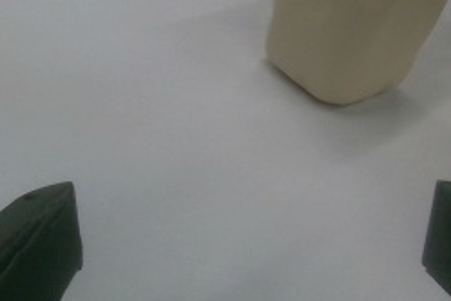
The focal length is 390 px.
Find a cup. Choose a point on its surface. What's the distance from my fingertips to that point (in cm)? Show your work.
Where the fingertips would meet: pixel (247, 200), depth ≈ 11.4 cm
Cup: pixel (355, 19), depth ≈ 20.5 cm
Forward = object depth - fingertip depth = 20.5 - 11.4 = 9.1 cm
Right of the fingertips ≈ 6.5 cm
Down from the fingertips ≈ -8.9 cm
Distance = √(forward² + right² + down²) = √(9.1² + 6.5² + (-8.9)²) = 14.3 cm
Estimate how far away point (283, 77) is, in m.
0.274
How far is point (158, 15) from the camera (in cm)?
31.9
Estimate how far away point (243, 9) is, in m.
0.345
